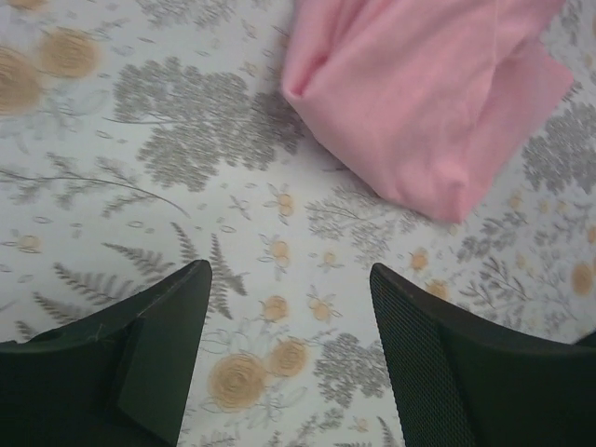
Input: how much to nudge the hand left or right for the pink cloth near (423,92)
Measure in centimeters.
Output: Maybe 9.6 cm to the right.
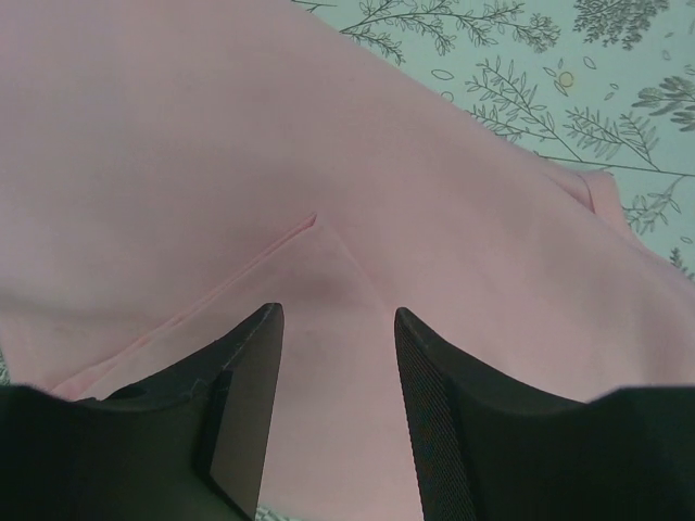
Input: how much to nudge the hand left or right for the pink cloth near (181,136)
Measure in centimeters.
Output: Maybe 7.9 cm to the left.
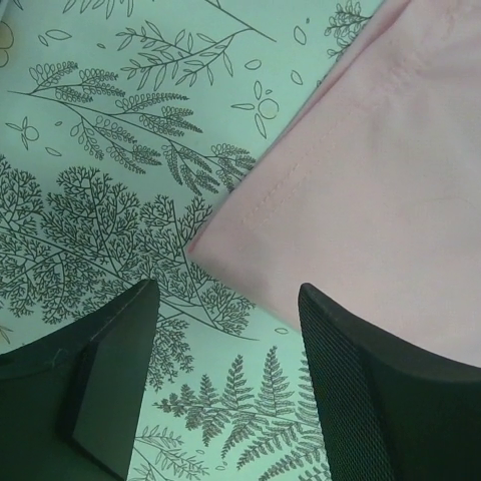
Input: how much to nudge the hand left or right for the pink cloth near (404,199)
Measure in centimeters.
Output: Maybe 7.9 cm to the right.
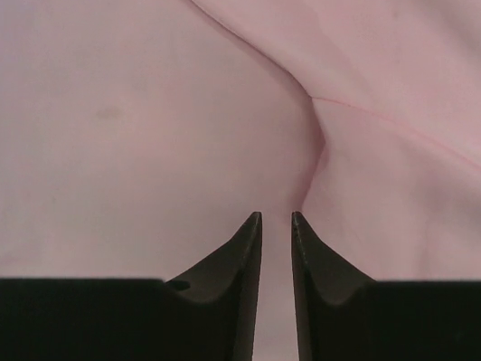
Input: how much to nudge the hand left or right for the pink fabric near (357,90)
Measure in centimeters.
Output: Maybe 4.4 cm to the right.
